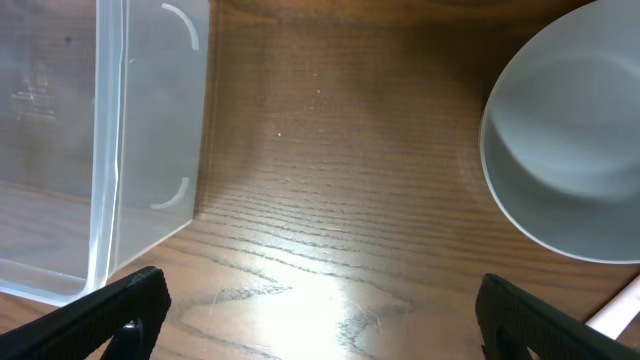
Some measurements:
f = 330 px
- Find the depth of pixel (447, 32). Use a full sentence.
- The z-distance from the camera to pixel (447, 32) is 19.1 cm.
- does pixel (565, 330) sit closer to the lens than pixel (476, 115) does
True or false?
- True.
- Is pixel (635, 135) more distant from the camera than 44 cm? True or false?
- False.
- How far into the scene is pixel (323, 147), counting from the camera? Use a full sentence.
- The distance from the camera to pixel (323, 147) comes out to 21.6 cm.
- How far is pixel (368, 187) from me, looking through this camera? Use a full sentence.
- From where the picture was taken, pixel (368, 187) is about 21.5 cm away.
